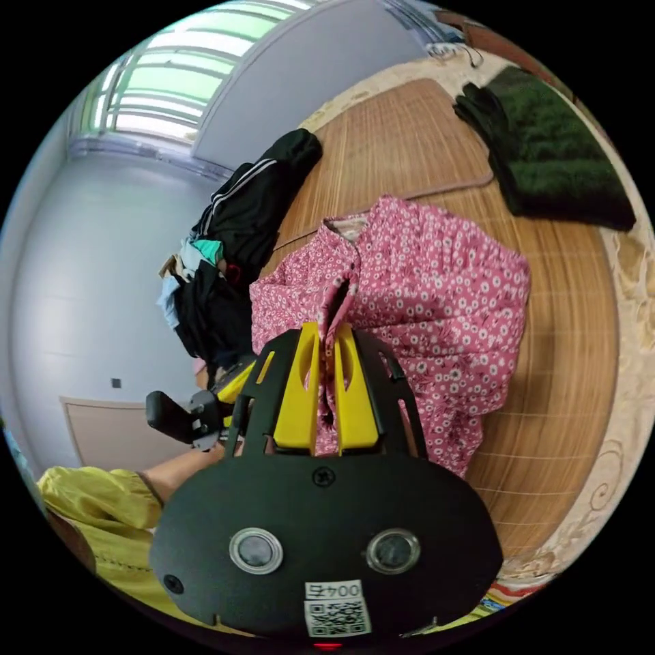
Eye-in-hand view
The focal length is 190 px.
the spot at (446,309) camera range	25.3 cm
depth gap the spot at (439,458) vs the spot at (489,296)	4.1 cm
the spot at (195,335) to the spot at (489,296) dist	111.8 cm
deeper of the spot at (339,178) and the spot at (282,241)	the spot at (282,241)
